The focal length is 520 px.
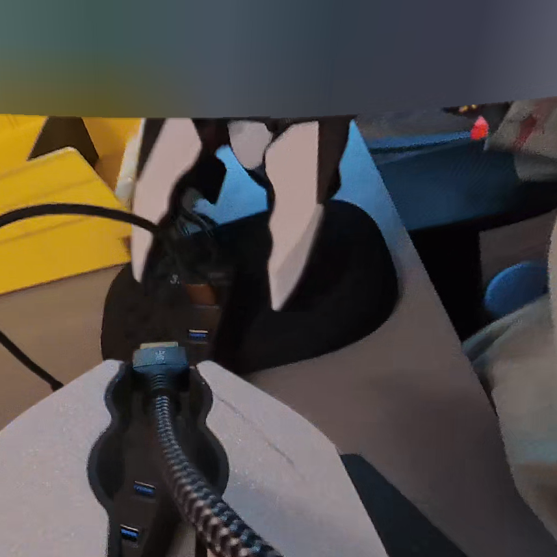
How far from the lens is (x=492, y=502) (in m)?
0.228

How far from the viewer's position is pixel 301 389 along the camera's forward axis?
29.0 centimetres

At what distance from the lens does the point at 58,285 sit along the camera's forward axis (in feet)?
1.351

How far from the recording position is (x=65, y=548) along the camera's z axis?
0.210ft
